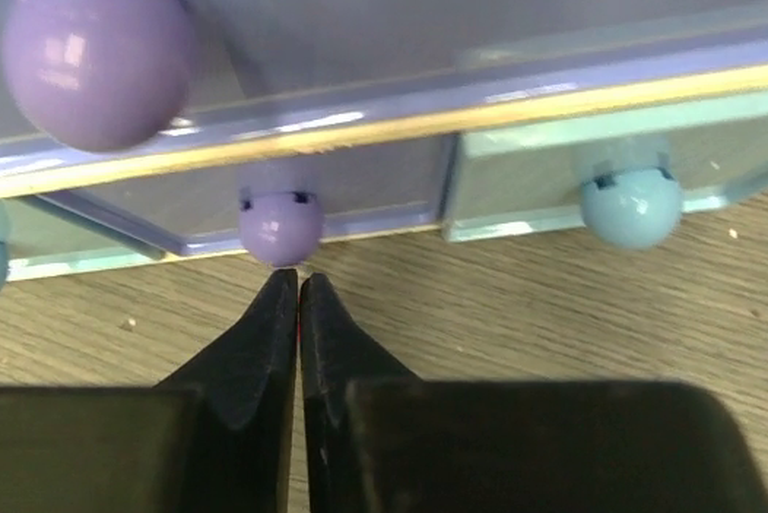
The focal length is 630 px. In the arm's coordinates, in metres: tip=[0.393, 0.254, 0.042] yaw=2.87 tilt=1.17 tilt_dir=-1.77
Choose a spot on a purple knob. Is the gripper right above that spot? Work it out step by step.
Purple knob: pixel (98, 34)
Where the gripper would land: (294, 286)
Gap right in the image ≈ -0.002 m
Gap up in the image ≈ 0.006 m
Image right, in the arm's axes = (cos(yaw), sin(yaw)) = (cos(2.87), sin(2.87)) = (-0.963, 0.268)
Image up, in the arm's axes = (-sin(yaw), cos(yaw)) = (-0.268, -0.963)
Move = gap right · image right + gap up · image up = -0.002 · (-0.963, 0.268) + 0.006 · (-0.268, -0.963) = (0.000, -0.006) m
New position = tip + move = (0.393, 0.254) + (0.000, -0.006) = (0.393, 0.248) m
Distance to move = √(0.000² + (-0.006)²) = 0.006 m
Lined up (within 0.02 m)? 0.006 < 0.02, so yes
